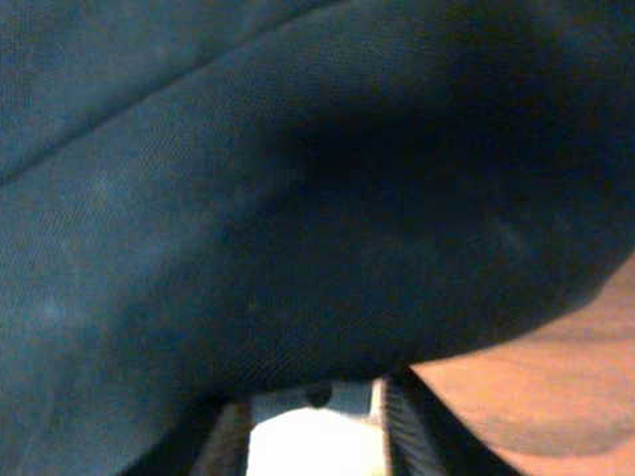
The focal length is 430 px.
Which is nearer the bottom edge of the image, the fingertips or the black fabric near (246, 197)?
The fingertips.
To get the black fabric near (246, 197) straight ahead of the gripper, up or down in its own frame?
Up.
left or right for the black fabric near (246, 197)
Left.
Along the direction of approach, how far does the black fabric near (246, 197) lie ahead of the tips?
0.031 meters.
